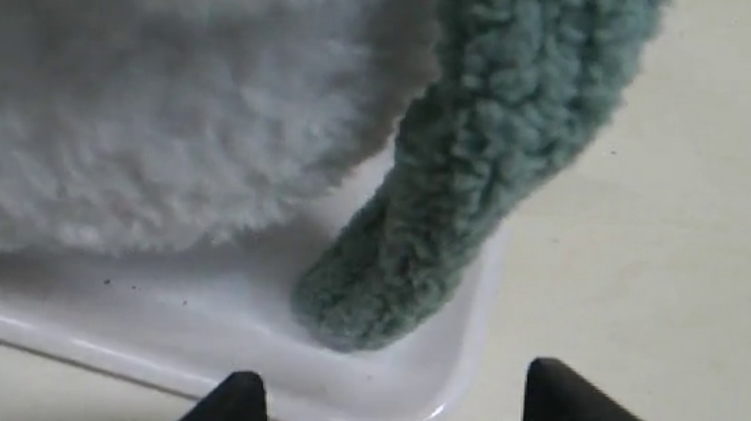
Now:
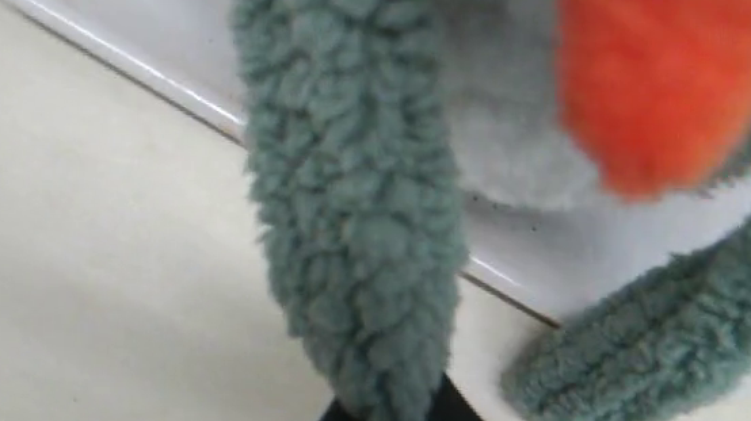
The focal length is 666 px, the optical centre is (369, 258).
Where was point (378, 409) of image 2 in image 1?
moved
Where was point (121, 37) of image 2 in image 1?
out of view
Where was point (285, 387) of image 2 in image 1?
out of view
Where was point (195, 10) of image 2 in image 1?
out of view
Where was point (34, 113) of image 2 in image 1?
out of view
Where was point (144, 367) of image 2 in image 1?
out of view
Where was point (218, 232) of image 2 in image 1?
out of view
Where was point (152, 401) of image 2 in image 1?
out of view
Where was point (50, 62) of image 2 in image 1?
out of view
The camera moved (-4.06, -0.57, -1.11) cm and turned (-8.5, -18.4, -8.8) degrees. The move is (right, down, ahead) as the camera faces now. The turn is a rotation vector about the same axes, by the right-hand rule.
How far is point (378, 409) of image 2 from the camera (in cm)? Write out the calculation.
Match in image 1: it moved, so can't triangulate
Depth ≈ 9.1 cm
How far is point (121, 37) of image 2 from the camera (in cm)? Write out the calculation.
Match in image 1: out of view, so can't triangulate
Depth ≈ 18.7 cm
